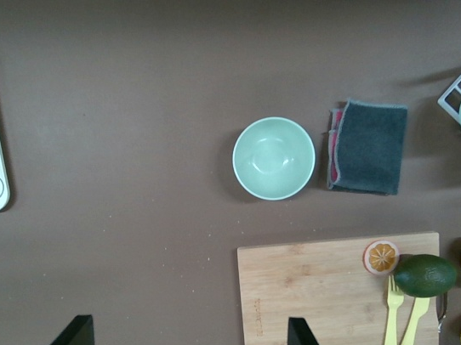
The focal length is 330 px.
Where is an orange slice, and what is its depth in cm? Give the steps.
Position in the image: (380, 258)
Endpoints: (363, 257), (398, 257)
Span in the image = 398 - 363 = 35 px
Real span ≈ 5.6 cm
Depth = focal length * real span / span in the image = 330 * 5.6 / 35 = 52.8 cm
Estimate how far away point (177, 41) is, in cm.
51.3
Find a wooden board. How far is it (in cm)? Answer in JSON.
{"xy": [318, 282], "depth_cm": 54.4}
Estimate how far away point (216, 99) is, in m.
0.523
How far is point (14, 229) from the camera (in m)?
0.557
